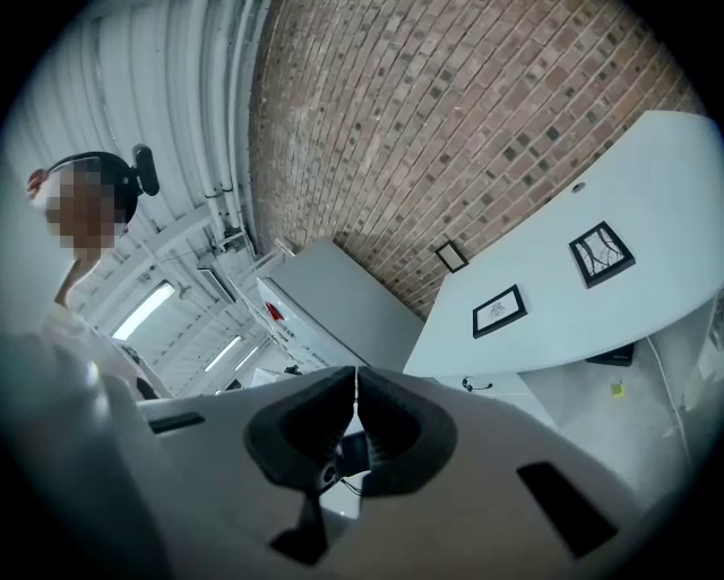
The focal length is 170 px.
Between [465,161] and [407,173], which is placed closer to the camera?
[465,161]

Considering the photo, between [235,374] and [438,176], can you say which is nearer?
[438,176]

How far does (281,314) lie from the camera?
1.052 m

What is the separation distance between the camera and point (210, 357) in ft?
12.217

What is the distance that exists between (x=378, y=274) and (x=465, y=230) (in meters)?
0.679

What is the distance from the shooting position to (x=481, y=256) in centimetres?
68.9

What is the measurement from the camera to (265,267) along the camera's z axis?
1.576 metres

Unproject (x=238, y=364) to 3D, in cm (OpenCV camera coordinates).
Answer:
(-356.3, 233.0, 419.7)

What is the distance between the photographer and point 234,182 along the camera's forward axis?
47.95 inches

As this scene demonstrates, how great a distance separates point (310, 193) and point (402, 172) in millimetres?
684

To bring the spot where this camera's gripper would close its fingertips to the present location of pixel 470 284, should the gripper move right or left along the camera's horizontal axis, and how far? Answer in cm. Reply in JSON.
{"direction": "right", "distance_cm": 45.8}

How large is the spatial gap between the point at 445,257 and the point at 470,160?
0.474 m

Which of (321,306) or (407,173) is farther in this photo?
(321,306)

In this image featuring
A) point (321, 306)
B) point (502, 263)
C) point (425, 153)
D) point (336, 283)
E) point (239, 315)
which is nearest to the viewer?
point (502, 263)

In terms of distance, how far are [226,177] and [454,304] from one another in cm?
188.5

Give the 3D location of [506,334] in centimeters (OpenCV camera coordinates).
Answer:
(34.9, 11.7, 32.3)

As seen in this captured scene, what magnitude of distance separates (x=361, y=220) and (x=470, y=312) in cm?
79.6

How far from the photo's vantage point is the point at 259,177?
128.9 cm

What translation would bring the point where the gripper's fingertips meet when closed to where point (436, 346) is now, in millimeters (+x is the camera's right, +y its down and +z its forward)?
(276, 158, 441)

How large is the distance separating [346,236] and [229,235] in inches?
63.10

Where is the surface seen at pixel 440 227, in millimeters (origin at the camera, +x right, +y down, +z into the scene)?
(403, -287, 772)

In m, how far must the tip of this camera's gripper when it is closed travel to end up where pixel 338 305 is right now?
0.906

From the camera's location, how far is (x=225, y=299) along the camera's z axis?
2.606 m

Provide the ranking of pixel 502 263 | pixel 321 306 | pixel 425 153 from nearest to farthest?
pixel 502 263 < pixel 425 153 < pixel 321 306

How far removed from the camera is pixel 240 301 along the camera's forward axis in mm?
3481

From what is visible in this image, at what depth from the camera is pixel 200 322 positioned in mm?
2626

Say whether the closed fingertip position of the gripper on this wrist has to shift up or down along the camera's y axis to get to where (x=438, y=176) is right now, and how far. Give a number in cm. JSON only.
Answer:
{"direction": "up", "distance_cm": 52.4}
